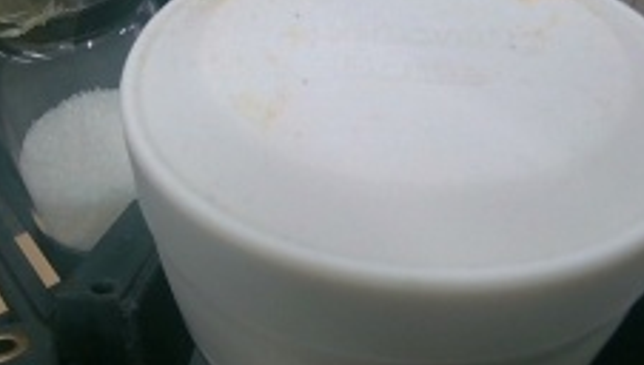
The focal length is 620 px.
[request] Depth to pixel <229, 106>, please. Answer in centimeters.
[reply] Roughly 6.1 cm.
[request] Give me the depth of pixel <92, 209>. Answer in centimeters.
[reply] That's 19.2 cm.
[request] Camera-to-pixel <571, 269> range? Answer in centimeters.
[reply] I'd estimate 5.0 cm.
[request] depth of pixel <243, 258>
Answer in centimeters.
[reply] Its depth is about 5.1 cm.
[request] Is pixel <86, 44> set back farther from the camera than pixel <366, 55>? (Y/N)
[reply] Y
